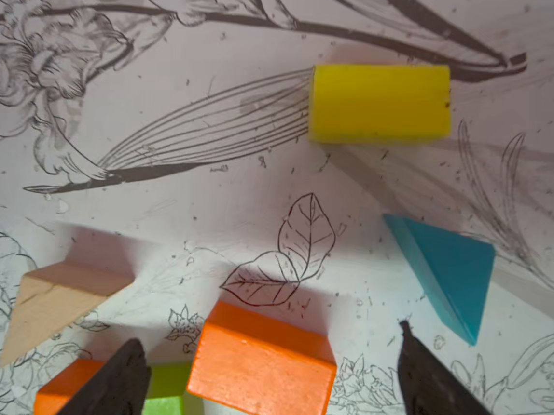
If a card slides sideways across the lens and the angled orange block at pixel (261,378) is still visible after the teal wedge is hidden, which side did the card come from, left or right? right
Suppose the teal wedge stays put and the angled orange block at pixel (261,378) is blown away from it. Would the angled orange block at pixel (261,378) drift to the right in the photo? no
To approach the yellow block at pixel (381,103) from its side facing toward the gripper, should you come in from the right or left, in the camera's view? left
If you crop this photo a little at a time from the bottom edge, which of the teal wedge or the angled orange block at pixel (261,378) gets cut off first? the angled orange block
